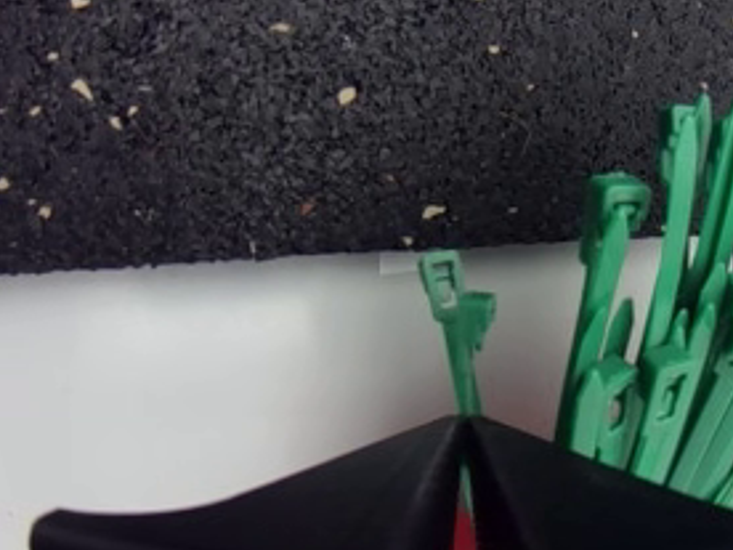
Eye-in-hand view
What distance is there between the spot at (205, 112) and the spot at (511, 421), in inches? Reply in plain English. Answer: Close to 5.3 in.
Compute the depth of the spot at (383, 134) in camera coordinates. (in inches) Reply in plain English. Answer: The depth is 5.8 in.
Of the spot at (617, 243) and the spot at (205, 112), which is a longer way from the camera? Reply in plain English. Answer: I think the spot at (205, 112).
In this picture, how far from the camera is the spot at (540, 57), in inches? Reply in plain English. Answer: The depth is 6.2 in.
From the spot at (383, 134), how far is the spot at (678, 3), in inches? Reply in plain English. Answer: I'd say 4.5 in.
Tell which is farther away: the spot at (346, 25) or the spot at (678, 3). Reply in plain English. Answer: It would be the spot at (678, 3).
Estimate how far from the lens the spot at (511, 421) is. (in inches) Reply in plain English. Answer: Its depth is about 7.6 in.
